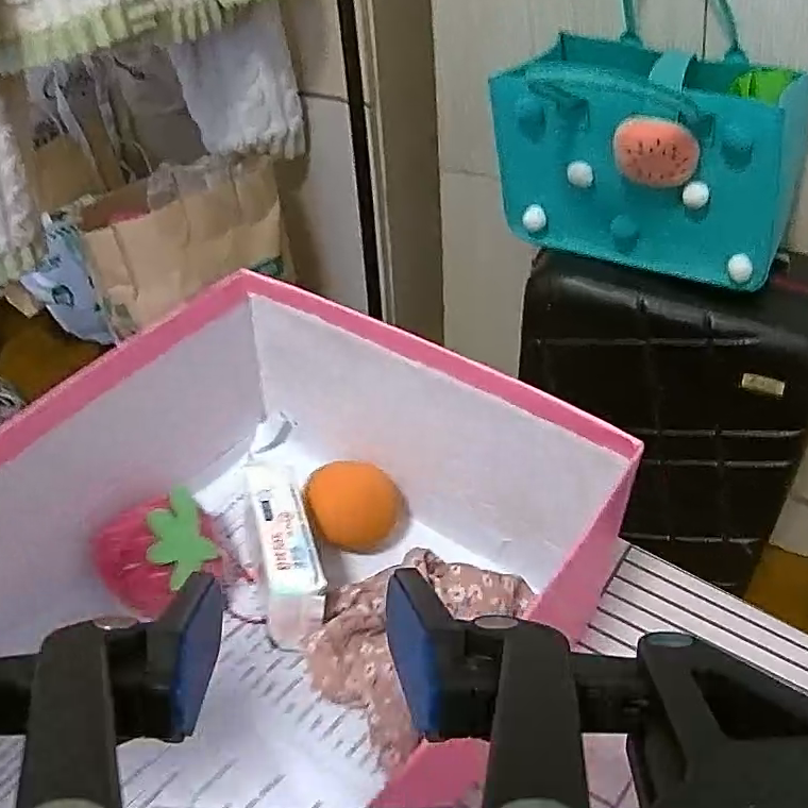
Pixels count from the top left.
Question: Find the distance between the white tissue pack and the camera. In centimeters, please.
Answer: 32.8

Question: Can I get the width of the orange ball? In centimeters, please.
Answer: 4.9

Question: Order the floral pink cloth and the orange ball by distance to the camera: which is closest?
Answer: floral pink cloth

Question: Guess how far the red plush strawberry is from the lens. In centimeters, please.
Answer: 34.3

